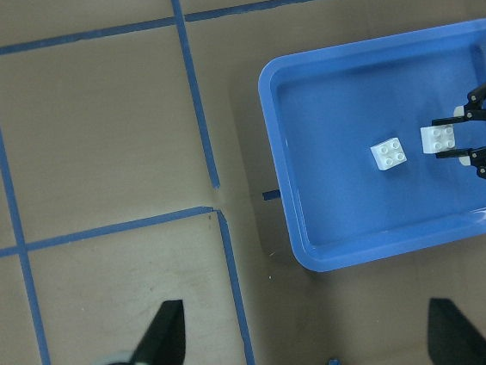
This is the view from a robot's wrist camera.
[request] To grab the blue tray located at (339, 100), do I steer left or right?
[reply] right
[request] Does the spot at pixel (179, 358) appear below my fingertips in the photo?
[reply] yes
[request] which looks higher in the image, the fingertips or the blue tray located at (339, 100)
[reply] the blue tray located at (339, 100)
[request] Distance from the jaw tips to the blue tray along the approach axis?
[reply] ~0.370 m
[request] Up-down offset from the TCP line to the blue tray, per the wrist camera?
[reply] up: 0.094 m
